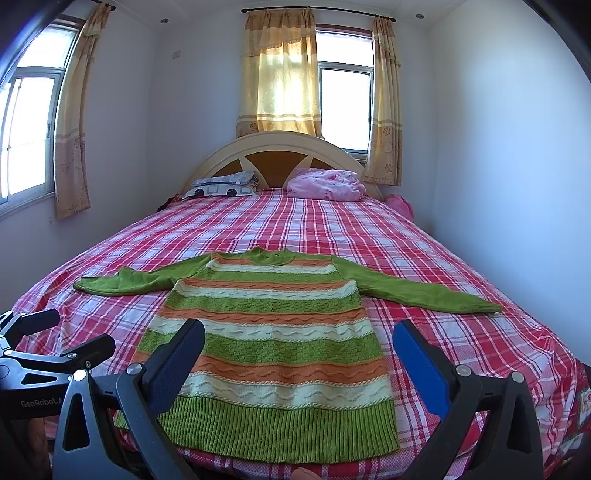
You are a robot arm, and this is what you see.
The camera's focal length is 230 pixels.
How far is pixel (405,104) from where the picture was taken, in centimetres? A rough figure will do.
168 cm
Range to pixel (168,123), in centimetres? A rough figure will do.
177 cm
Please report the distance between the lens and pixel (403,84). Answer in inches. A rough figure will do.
63 in
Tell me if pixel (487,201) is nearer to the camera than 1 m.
nope
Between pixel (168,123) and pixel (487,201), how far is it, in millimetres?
2937 mm
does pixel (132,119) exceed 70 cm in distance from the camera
yep
